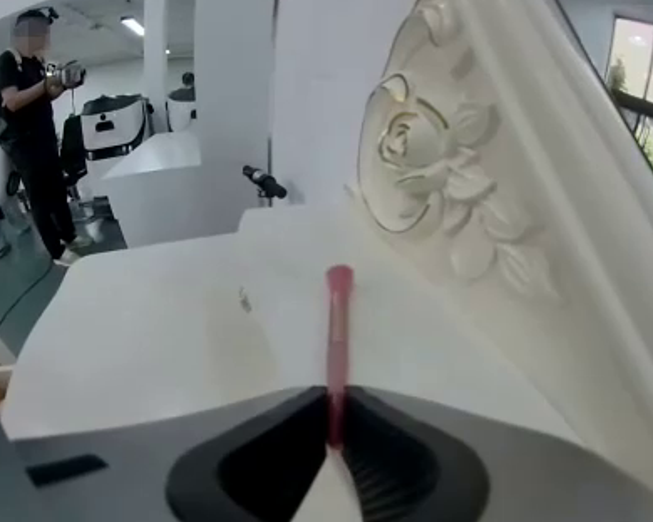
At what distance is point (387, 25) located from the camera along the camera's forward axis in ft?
0.67

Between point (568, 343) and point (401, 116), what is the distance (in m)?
0.18

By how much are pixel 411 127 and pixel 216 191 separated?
86.9 centimetres

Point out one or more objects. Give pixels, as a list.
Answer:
- mirror (606, 79)
- pink stick (339, 328)

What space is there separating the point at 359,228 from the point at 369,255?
0.05 meters

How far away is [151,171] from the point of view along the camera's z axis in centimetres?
75.0

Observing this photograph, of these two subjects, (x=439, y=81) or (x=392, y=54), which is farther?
(x=392, y=54)

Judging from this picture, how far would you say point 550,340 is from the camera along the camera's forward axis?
0.10 metres

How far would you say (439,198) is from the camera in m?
0.17

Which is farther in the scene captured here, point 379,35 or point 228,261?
point 228,261

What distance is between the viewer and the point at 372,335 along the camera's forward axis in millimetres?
161

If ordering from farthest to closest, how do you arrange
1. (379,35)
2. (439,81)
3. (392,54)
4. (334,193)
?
(334,193), (379,35), (392,54), (439,81)

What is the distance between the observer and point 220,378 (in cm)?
21.1

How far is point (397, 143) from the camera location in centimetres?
17.2

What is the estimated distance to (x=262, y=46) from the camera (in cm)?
65.3

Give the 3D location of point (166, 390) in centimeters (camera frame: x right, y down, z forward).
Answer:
(-14.4, 11.6, 19.3)

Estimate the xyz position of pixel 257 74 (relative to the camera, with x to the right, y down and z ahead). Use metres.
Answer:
(-0.232, -0.605, 0.701)

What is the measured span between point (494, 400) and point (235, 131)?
94.1 centimetres
